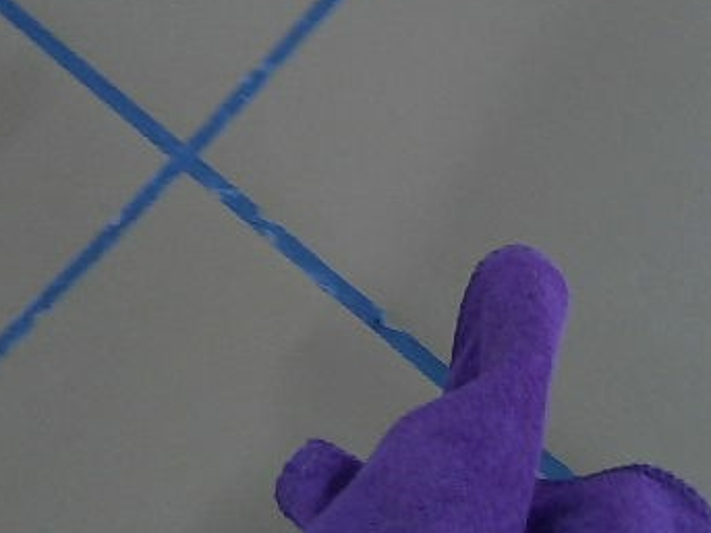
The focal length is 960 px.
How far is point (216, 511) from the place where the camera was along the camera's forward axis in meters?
0.421

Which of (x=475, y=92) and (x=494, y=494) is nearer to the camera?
(x=494, y=494)

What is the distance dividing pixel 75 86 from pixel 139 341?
0.140 metres

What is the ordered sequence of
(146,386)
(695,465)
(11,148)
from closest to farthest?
1. (695,465)
2. (146,386)
3. (11,148)

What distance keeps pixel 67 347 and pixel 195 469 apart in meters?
0.086

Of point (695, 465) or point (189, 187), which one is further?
point (189, 187)

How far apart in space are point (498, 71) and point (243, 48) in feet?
0.424

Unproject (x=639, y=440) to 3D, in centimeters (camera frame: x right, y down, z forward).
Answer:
(12.3, 7.5, 41.0)

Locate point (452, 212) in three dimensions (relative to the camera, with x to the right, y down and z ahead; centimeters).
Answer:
(4.6, -2.5, 45.0)

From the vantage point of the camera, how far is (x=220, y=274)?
45.3 cm

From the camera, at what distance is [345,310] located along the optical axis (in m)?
0.442

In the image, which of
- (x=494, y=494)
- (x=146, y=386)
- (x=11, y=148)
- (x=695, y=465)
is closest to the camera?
(x=494, y=494)

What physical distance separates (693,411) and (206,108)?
0.890ft

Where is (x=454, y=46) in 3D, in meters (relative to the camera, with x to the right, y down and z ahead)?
(0.050, -0.110, 0.476)

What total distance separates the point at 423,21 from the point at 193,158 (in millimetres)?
134

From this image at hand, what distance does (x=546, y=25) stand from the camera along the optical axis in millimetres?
474

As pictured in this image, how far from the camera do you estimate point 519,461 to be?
0.161 meters

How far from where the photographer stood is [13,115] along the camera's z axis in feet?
1.611

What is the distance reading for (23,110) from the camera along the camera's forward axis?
1.611 ft

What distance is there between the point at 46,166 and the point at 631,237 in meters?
0.285

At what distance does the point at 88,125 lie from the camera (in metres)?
0.485

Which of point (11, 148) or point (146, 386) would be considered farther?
point (11, 148)

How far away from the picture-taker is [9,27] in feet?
1.663
